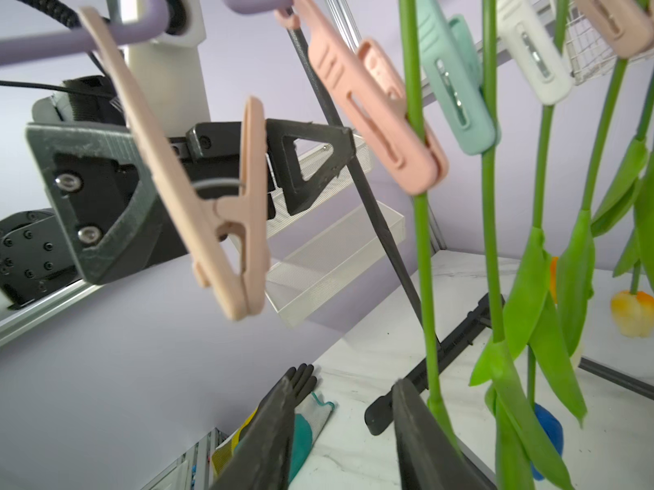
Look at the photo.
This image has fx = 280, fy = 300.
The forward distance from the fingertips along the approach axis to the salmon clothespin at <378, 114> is twenty-nine millimetres.
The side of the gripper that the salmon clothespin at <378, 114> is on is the right.
